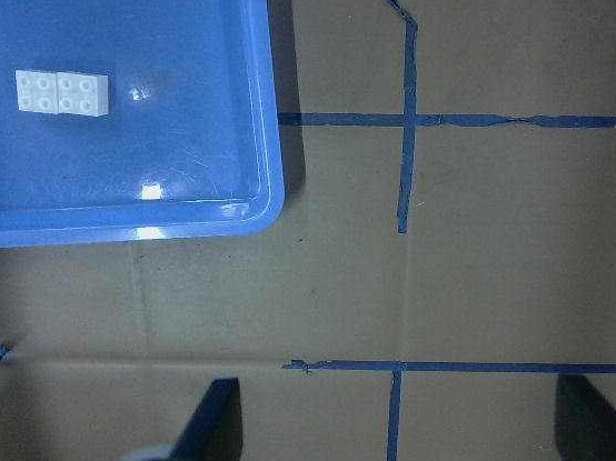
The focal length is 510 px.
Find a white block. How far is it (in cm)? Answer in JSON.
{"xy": [37, 94], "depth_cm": 41.1}
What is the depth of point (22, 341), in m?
0.50
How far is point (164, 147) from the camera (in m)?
0.44
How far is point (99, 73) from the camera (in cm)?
42.6
